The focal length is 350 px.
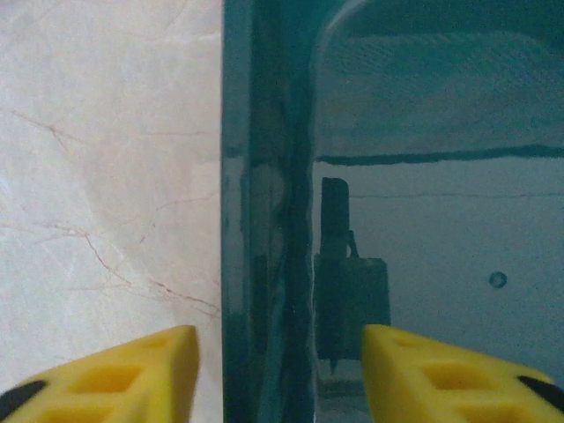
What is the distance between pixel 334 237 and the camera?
0.12 m

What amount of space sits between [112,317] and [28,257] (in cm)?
4.2

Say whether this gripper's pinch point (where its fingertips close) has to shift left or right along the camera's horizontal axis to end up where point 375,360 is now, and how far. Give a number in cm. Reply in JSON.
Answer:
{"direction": "right", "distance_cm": 2.3}

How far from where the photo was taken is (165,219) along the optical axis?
0.13m

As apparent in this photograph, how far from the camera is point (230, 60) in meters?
0.07

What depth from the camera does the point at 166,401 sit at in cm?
6.8

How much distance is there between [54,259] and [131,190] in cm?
4.3

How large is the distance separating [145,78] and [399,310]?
0.420 ft

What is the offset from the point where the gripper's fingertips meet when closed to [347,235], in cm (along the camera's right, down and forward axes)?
(2.5, -2.7, 3.1)

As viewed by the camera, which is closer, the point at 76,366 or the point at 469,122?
the point at 76,366

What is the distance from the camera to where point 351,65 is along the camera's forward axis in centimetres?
12.3

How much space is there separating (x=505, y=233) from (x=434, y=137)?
4.2 cm

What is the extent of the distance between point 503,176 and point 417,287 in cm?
4.9

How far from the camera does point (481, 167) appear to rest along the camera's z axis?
12.1 centimetres

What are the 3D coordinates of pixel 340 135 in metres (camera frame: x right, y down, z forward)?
(0.023, -0.028, 0.124)

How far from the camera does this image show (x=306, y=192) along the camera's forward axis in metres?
0.12

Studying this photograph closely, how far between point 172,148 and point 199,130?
0.01 metres

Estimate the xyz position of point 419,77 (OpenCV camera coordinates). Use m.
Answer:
(0.050, -0.048, 0.121)

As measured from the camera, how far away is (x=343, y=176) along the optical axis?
124 mm

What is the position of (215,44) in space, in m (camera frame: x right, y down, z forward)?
(-0.023, -0.063, 0.128)

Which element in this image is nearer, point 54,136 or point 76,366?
point 76,366

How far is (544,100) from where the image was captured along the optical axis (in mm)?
118

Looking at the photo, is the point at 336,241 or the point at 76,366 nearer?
the point at 76,366

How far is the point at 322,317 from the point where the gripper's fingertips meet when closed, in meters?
0.04

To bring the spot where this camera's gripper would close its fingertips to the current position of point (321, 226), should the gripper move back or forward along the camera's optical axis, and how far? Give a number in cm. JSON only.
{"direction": "forward", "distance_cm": 3.2}
